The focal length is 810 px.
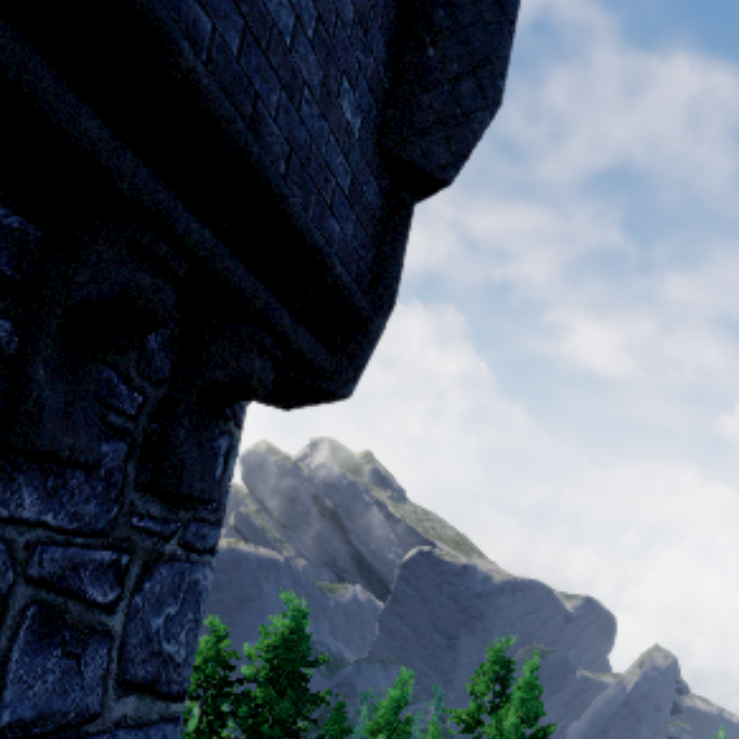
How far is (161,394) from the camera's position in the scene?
384cm

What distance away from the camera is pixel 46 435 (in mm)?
2821

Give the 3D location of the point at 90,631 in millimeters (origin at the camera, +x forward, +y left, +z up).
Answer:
(3427, 1205, -1148)

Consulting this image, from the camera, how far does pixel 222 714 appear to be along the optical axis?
37.6 meters

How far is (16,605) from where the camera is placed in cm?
299

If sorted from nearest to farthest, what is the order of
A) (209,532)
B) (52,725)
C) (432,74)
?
(52,725), (209,532), (432,74)

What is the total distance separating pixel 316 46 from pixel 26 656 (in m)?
2.84

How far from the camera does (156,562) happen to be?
3.90 metres

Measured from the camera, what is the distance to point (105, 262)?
9.66 ft

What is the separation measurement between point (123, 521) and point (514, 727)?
36.2m

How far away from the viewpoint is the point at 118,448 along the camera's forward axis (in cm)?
354

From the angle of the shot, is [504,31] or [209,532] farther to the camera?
[504,31]

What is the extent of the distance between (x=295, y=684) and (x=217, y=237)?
36797mm

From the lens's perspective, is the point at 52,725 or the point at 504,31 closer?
the point at 52,725

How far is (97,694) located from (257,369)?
65.3 inches

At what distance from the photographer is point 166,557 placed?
3986mm

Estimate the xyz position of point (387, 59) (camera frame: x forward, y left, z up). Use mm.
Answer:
(4867, -115, 1622)

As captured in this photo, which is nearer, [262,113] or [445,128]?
[262,113]

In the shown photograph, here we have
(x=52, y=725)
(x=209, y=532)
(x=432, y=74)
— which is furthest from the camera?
(x=432, y=74)

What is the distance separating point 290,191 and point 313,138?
45cm

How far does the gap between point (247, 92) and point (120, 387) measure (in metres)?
1.26

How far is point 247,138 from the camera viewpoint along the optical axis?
3.24 metres

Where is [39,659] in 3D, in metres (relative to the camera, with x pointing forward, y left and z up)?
(3.12, 1.30, -1.16)
